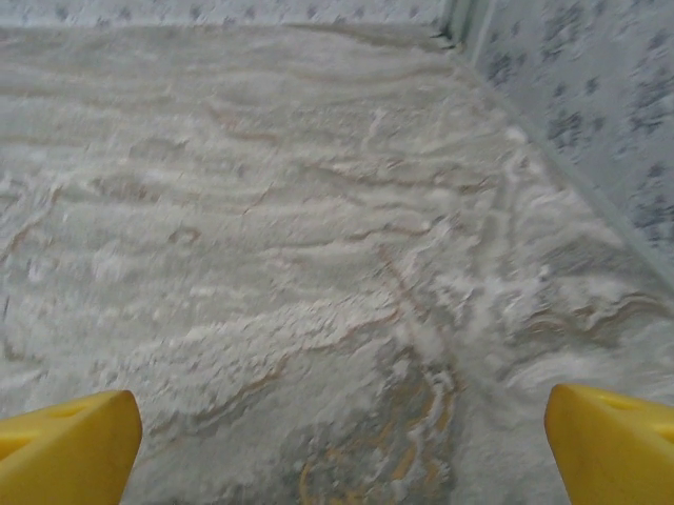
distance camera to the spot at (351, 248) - 207 millimetres
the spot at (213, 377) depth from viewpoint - 157 millimetres
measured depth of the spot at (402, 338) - 175 millimetres
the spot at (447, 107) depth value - 309 millimetres
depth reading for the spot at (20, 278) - 178 millimetres
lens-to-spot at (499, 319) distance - 186 millimetres
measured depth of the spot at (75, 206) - 210 millimetres
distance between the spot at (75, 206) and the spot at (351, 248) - 143 millimetres
